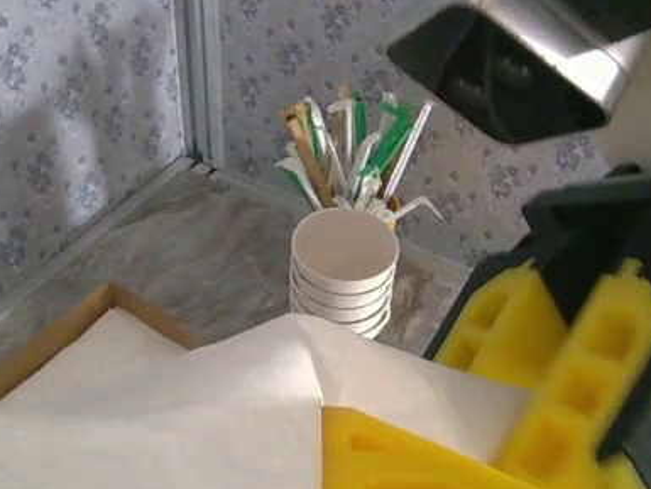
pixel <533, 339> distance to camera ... 148 mm
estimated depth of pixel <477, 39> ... 130 mm
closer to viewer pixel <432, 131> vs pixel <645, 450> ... Pixel <645, 450>
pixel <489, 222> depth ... 808 mm
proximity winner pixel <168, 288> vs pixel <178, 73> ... Pixel <168, 288>
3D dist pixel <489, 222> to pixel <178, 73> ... 443 mm
